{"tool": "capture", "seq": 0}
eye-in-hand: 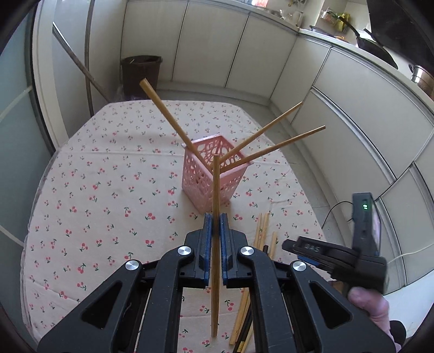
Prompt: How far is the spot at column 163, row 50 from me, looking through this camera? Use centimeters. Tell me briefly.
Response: Looks like 83.1 centimeters.

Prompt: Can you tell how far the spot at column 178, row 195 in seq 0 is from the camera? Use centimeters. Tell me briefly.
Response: It's 29.2 centimeters away.

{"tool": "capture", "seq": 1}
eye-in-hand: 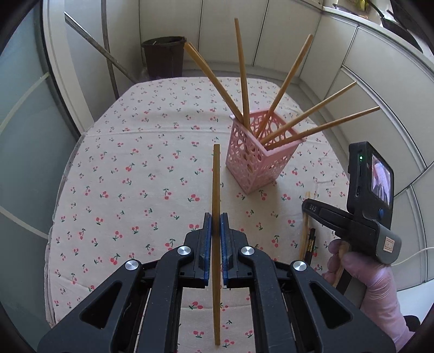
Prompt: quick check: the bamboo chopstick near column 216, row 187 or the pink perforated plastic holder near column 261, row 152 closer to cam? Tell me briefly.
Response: Pretty sure it's the bamboo chopstick.

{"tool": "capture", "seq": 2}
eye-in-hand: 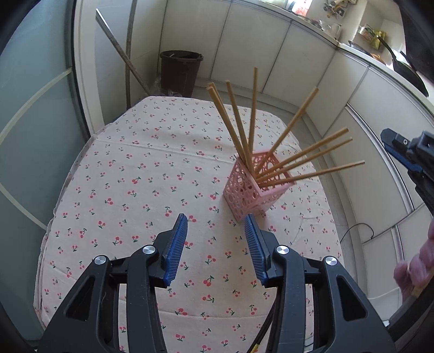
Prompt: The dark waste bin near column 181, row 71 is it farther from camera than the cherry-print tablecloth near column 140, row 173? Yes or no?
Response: Yes.

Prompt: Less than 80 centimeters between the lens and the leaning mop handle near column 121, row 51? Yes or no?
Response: Yes.

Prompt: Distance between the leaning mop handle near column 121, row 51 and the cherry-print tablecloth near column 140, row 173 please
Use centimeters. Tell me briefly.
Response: My estimate is 40.6 centimeters.

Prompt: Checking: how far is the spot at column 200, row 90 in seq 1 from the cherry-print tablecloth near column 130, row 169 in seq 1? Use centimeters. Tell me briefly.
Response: Just about 27.8 centimeters.

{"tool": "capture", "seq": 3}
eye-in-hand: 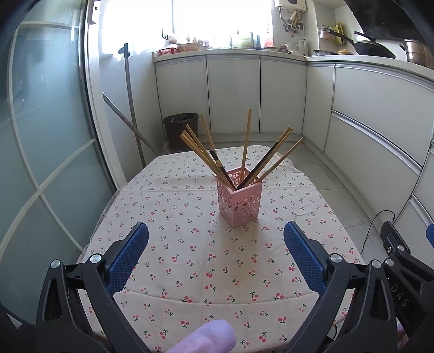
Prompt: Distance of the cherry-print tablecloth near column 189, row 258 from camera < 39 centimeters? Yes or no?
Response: Yes.

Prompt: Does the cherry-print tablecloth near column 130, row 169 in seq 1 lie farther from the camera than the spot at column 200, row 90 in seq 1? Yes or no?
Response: No.

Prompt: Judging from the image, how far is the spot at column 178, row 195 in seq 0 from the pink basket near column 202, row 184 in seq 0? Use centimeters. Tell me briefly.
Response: It's about 8.4 centimeters.

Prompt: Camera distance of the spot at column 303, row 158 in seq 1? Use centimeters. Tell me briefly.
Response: Roughly 32.0 centimeters.

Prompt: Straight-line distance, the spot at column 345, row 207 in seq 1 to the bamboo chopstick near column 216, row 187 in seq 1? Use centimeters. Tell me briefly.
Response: 30.1 centimeters or so.

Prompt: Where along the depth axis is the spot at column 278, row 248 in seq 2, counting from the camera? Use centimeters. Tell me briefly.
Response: 7.7 centimeters from the camera.

